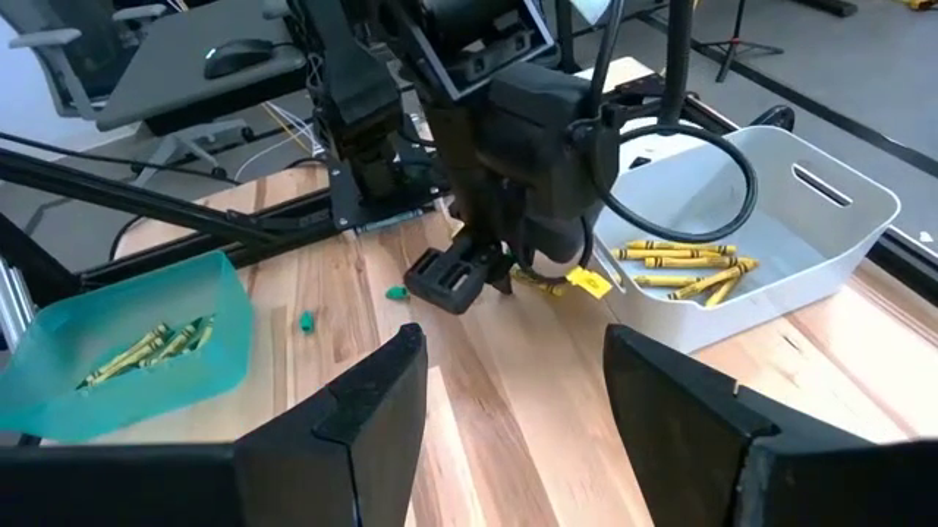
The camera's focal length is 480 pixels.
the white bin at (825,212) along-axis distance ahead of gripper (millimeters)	268
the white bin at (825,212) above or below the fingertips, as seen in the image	above
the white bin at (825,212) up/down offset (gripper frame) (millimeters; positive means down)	38
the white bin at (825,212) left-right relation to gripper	right
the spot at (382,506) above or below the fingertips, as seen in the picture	below
